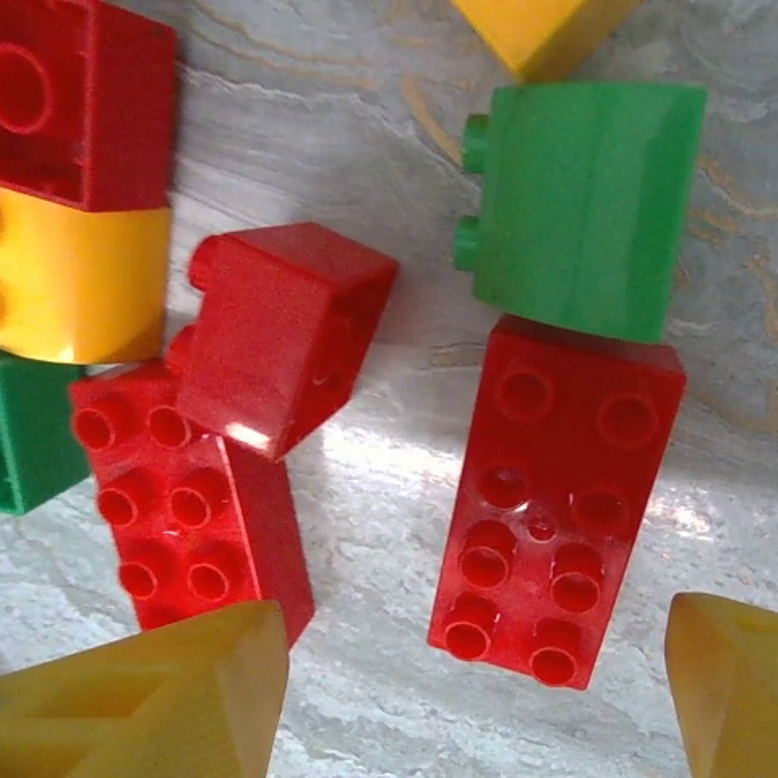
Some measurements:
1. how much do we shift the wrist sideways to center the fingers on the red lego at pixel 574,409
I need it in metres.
Right 0.015 m
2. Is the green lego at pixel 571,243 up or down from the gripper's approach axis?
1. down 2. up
2
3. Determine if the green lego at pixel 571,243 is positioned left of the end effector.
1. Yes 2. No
2
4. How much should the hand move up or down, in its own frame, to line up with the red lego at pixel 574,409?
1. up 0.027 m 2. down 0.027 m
1
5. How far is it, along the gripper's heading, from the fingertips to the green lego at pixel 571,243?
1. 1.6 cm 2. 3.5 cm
1
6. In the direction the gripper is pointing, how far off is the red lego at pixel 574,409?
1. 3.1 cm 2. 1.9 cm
2
